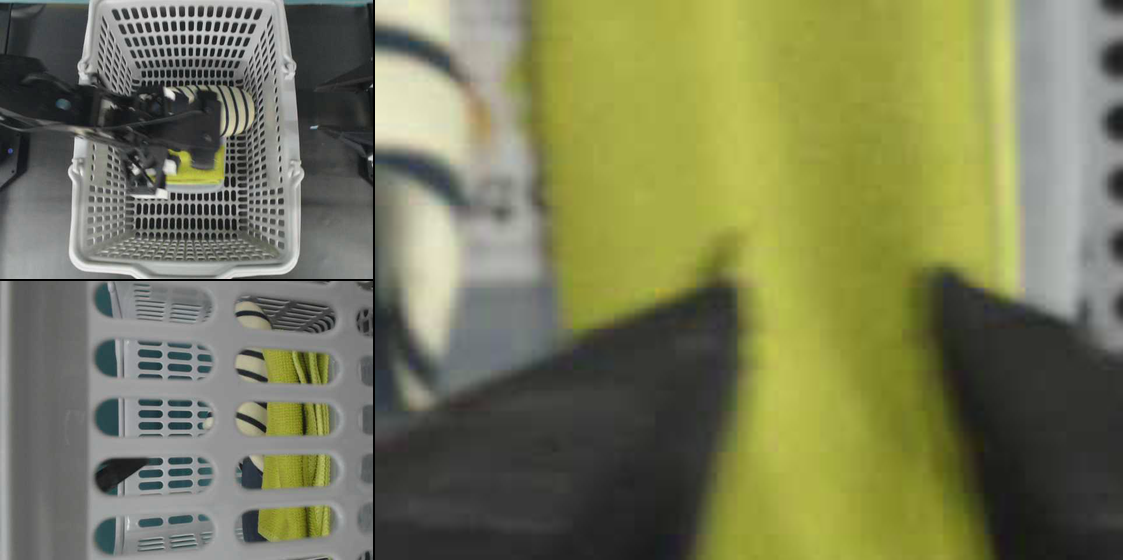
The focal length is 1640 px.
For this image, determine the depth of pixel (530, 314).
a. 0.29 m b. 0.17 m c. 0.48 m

a

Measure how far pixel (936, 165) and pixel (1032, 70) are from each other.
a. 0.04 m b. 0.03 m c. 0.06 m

a

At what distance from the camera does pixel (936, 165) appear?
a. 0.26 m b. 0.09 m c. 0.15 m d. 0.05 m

a

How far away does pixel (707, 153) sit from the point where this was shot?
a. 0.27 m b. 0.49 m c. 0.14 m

a

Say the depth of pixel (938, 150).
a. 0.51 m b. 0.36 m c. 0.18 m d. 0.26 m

d

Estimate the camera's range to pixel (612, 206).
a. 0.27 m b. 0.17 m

a

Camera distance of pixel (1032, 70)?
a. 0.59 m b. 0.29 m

b

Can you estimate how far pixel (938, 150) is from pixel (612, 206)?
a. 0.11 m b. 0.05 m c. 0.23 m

b

